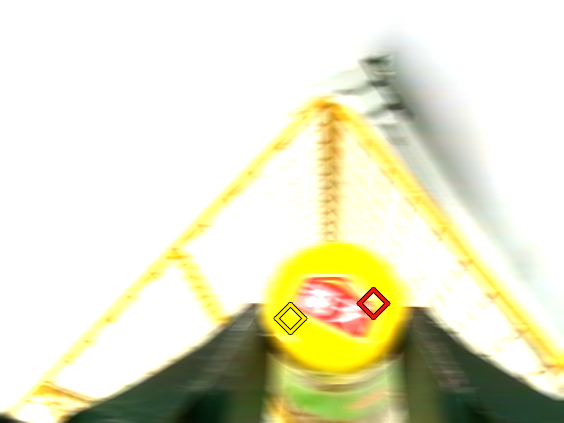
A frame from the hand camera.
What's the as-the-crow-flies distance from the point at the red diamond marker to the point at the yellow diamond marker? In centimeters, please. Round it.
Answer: 2
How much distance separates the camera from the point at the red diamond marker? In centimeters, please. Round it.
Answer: 12
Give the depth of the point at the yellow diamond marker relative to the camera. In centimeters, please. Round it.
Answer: 12
